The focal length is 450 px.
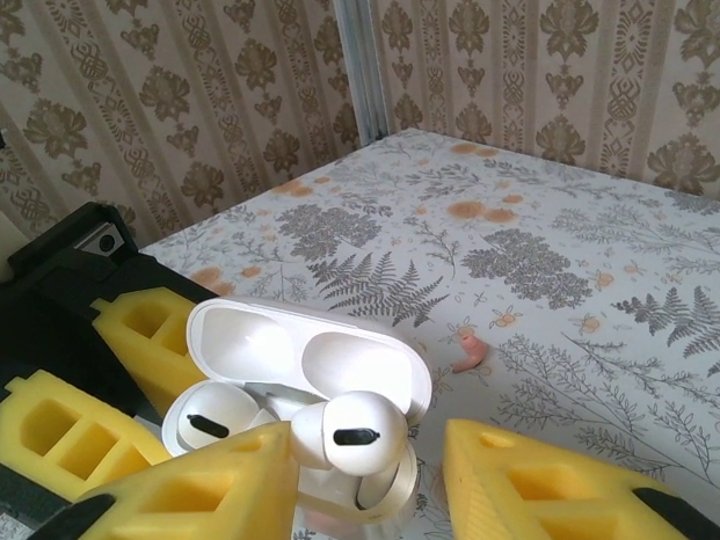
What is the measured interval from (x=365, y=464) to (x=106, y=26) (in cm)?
66.1

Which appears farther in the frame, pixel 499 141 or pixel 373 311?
pixel 499 141

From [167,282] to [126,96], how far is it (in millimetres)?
575

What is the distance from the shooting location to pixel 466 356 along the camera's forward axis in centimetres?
34.3

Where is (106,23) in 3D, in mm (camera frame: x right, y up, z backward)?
(-312, 303, -553)

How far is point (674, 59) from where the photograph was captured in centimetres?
42.3

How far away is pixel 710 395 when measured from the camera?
27.8 cm

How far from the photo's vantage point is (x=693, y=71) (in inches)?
16.35

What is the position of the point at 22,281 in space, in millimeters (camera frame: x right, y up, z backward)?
(-96, -3, -128)

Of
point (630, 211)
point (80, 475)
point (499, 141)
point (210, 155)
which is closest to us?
point (80, 475)

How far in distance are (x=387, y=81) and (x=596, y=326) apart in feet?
1.915

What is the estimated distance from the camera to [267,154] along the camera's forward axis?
0.743 meters

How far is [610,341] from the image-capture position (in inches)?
12.89

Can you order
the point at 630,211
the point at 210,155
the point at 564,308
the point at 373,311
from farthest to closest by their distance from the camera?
the point at 210,155
the point at 630,211
the point at 373,311
the point at 564,308

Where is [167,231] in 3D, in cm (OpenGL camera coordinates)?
(-29.3, 5.9, -69.0)

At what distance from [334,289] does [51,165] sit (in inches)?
16.41

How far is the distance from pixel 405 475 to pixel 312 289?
1.198 feet

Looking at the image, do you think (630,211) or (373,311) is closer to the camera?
(373,311)

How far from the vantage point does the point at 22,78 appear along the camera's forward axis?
525 mm

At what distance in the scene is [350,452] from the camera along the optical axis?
7.8cm

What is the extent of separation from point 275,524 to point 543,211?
0.475 metres

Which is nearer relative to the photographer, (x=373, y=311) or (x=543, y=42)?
(x=373, y=311)

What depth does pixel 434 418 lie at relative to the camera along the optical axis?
30.4 centimetres
